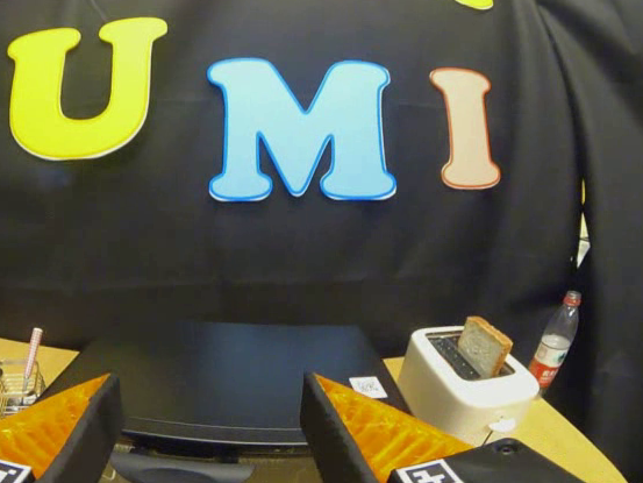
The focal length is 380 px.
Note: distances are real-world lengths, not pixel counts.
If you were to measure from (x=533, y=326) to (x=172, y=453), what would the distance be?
0.953 meters

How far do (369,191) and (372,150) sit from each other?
0.087m

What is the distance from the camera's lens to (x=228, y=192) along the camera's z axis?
2.044ft

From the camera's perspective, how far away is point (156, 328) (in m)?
0.422

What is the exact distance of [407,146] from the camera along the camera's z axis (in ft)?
2.309

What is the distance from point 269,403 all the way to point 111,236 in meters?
0.463

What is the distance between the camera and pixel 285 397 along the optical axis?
0.306 m

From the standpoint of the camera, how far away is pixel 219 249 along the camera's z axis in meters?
0.638

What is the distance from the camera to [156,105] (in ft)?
1.839

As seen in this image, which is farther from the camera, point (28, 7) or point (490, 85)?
point (490, 85)

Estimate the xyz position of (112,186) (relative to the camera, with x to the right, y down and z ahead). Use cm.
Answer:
(-35.4, -10.8, 56.3)

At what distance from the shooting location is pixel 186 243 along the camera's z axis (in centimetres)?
62.0

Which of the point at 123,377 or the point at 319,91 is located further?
the point at 319,91

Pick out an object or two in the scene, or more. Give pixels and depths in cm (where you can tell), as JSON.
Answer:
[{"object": "white toaster", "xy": [463, 390], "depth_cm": 36.0}, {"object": "wire holder", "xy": [13, 386]}, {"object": "bottle", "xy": [555, 339]}]

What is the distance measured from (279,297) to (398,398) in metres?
0.409

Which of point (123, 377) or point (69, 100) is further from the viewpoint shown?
point (69, 100)

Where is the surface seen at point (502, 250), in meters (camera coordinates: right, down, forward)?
(0.442, 0.030, 0.821)

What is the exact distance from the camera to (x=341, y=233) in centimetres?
69.5
